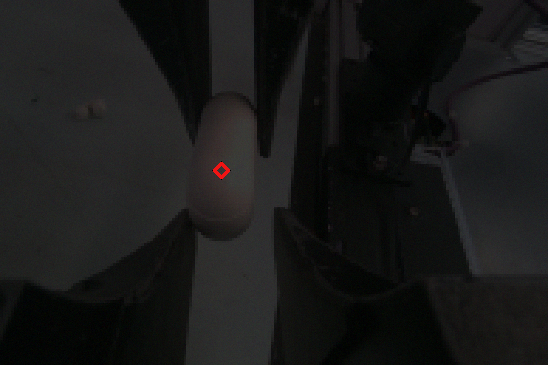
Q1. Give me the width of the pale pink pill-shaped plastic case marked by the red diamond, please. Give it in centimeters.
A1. 2.4 cm

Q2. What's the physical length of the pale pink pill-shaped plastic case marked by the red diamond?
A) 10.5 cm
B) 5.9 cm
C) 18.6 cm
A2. B

